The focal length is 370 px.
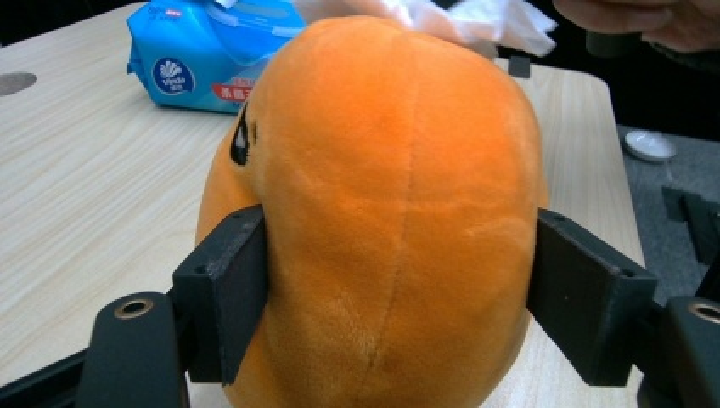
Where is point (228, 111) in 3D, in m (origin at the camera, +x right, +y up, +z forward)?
(-0.105, 0.074, 0.292)

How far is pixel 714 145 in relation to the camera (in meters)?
1.383

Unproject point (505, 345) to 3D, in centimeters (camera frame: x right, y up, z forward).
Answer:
(3.3, -3.2, 8.3)

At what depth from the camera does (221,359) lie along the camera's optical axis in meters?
0.066

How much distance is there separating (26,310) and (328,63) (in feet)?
0.648

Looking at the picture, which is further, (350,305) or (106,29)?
(106,29)

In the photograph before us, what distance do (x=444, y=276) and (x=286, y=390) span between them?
0.043 meters

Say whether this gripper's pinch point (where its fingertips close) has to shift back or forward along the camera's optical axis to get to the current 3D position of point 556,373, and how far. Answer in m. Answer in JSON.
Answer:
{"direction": "forward", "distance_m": 0.044}

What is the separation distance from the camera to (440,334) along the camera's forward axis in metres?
0.074

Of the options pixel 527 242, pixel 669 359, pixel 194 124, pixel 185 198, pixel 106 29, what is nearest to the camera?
pixel 669 359

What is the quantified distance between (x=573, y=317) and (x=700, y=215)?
1.440 meters

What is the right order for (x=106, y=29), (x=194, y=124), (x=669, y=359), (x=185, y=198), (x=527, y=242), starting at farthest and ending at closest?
(x=106, y=29) > (x=194, y=124) > (x=185, y=198) > (x=527, y=242) > (x=669, y=359)

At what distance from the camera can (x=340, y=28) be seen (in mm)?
81

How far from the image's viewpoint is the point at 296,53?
0.266 ft

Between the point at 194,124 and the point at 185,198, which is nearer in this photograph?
the point at 185,198

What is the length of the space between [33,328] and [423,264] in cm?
19.3

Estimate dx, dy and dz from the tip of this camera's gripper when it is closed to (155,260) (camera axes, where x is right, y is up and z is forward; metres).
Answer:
(-0.119, -0.023, 0.082)

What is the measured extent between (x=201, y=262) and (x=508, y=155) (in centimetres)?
6.4

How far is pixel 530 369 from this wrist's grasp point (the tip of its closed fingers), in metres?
0.101

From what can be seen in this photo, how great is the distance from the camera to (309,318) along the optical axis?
0.075m

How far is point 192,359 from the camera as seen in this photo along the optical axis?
0.215 feet

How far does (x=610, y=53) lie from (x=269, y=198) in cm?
19.6

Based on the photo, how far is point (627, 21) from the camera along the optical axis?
0.161m

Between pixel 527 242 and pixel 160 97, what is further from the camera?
pixel 160 97

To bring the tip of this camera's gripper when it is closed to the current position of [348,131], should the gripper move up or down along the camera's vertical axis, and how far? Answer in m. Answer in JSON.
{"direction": "up", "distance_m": 0.022}

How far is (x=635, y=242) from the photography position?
8.36 inches

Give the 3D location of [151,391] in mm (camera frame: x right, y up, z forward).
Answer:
(-26, -24, 46)
